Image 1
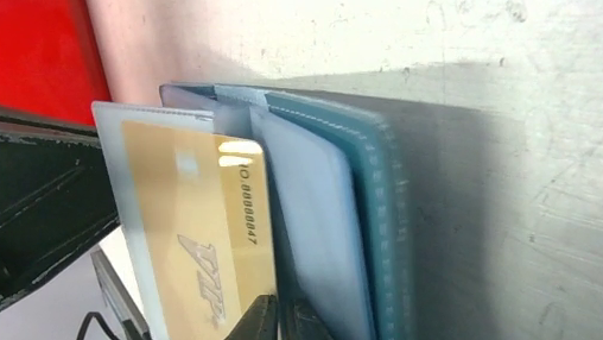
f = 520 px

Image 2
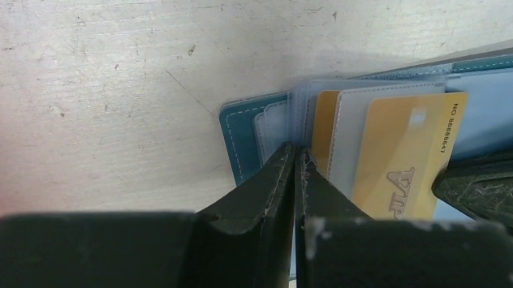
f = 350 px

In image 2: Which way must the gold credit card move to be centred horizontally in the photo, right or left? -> left
